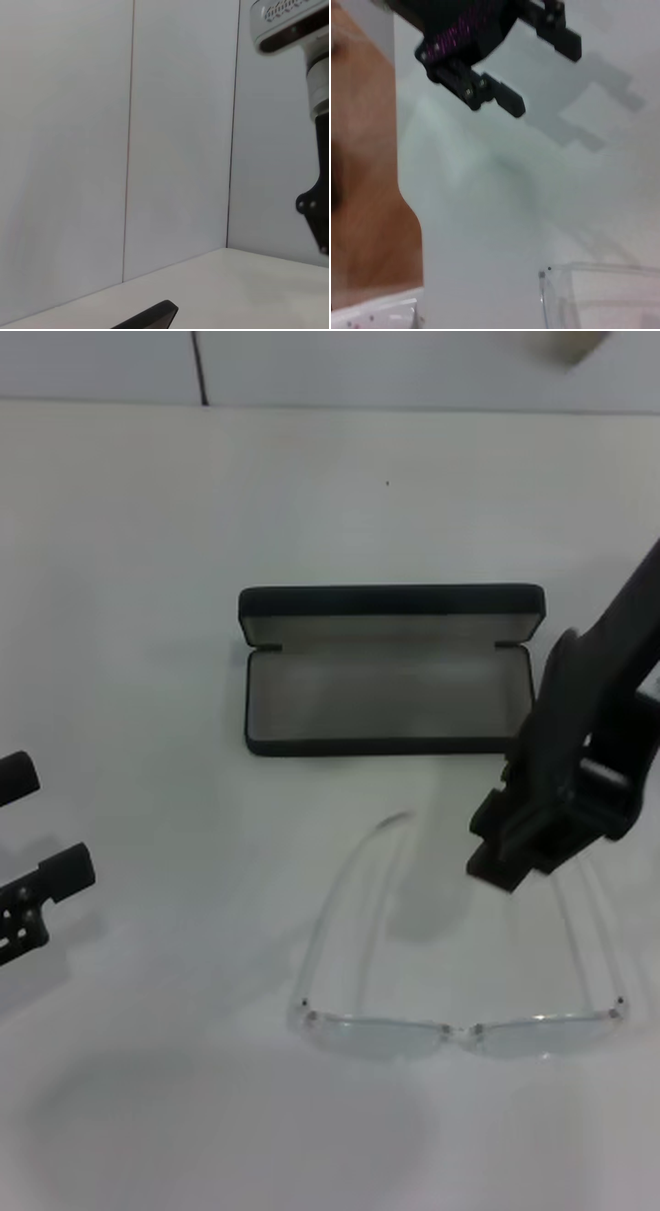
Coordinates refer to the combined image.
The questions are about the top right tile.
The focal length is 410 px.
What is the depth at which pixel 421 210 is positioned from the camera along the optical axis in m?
0.413

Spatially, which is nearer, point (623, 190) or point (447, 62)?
point (447, 62)

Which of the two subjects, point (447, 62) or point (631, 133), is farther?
point (631, 133)

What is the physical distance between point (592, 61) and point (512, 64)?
84 millimetres

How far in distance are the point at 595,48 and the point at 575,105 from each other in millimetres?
69

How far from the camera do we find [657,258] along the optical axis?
1.089ft

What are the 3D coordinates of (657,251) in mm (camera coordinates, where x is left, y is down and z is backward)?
(-128, 69, -334)

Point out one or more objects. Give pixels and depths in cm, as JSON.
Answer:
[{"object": "brown floor", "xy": [336, 178], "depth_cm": 140.5}]

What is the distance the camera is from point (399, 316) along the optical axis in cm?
77.6

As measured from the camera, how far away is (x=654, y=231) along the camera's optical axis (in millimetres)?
341

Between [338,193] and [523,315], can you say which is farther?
[338,193]

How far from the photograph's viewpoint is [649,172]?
362 millimetres

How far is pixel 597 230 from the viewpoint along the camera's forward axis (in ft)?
1.161

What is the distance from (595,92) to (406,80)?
0.722 ft

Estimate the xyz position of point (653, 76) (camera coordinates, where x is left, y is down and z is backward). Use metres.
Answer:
(-0.149, -0.083, -0.400)

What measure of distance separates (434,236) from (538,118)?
0.155 metres

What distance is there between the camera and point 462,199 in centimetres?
40.4

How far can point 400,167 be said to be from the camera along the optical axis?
44.3 cm
